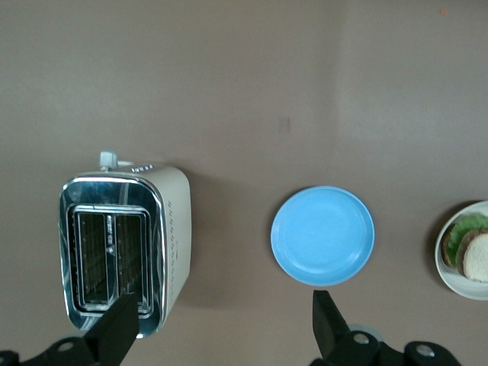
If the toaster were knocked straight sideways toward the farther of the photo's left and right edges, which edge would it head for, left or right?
right
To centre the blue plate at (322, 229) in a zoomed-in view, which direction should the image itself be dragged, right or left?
left
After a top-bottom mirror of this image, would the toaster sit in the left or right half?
left
